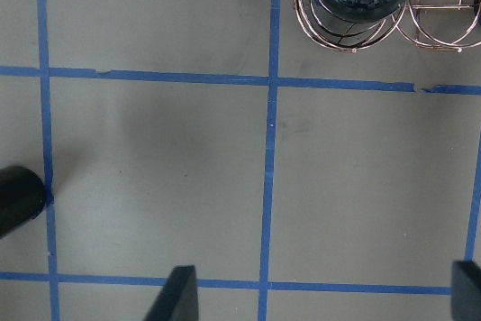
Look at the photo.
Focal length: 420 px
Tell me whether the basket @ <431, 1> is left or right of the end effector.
Right
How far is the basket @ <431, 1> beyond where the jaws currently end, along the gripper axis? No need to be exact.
29 cm
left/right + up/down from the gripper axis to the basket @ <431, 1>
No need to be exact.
14 cm to the right and 16 cm up
